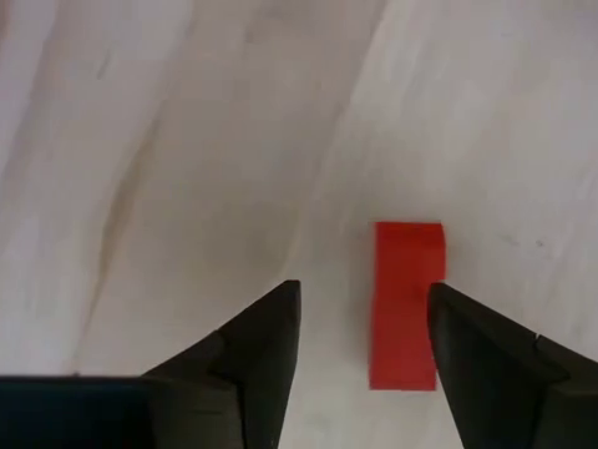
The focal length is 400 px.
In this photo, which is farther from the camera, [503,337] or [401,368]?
[401,368]

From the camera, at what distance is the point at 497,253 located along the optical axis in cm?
11.8

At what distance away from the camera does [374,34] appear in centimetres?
11.3

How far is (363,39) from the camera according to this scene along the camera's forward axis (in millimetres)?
113

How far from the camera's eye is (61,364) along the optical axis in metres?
0.13

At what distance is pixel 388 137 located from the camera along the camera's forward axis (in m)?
0.12

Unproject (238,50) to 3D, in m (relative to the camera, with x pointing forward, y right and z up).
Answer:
(0.115, -0.017, 0.049)

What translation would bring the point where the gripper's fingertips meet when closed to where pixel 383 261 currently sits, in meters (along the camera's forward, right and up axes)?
(0.006, 0.007, 0.010)

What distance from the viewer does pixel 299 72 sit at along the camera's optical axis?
0.377 feet

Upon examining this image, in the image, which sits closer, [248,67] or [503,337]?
[503,337]

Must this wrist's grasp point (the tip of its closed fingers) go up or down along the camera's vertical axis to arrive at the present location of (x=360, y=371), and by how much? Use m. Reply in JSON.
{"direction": "down", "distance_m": 0.025}

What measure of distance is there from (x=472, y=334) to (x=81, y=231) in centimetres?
11.1

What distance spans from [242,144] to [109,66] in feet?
0.14

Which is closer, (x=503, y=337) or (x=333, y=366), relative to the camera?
(x=503, y=337)

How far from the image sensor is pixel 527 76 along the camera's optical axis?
0.11 m

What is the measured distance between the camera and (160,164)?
120mm

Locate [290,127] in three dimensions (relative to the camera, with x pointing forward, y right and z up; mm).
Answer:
(117, -2, 28)

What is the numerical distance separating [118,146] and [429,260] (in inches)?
3.75

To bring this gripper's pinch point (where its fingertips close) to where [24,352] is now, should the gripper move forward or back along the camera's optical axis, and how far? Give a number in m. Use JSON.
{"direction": "forward", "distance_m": 0.021}

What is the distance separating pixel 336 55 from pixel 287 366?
0.08 m

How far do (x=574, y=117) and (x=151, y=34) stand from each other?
12.4cm

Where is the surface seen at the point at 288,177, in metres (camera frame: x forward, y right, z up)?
(0.119, -0.003, 0.014)

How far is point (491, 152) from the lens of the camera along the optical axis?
0.11 m

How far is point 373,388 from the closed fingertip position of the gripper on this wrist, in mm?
29

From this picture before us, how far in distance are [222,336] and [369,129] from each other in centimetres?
7.3
